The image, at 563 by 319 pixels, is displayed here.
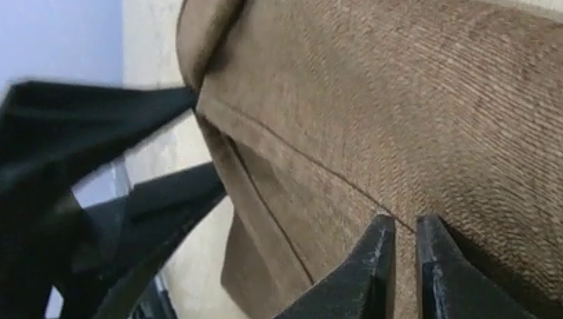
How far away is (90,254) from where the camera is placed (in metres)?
0.278

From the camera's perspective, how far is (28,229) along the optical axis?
0.228 metres

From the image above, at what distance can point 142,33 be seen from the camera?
544mm

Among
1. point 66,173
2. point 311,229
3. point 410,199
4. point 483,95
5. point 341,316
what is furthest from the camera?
point 66,173

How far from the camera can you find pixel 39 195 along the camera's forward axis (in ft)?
0.758

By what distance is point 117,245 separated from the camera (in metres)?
0.280

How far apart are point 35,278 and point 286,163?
0.378 ft

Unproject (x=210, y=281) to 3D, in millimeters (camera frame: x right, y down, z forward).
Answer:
(-43, 79, 405)

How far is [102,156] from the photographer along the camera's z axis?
9.76 inches

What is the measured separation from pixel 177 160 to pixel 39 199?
22.8 cm

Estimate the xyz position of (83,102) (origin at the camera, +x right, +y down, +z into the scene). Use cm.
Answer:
(-8.1, -2.4, 27.6)

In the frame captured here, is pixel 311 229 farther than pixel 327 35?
Yes

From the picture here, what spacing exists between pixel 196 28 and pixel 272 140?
2.74 inches

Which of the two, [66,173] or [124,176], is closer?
[66,173]

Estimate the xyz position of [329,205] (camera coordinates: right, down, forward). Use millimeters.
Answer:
(15, 13, 179)

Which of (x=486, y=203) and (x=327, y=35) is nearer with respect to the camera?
(x=486, y=203)

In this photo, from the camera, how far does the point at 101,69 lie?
705mm

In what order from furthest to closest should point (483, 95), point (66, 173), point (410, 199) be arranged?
point (66, 173)
point (410, 199)
point (483, 95)

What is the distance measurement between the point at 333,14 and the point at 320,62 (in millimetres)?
15

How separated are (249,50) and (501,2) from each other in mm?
111

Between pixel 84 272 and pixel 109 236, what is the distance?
2.0cm

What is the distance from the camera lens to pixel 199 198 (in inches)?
11.59

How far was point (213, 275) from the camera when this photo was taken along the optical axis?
0.398m
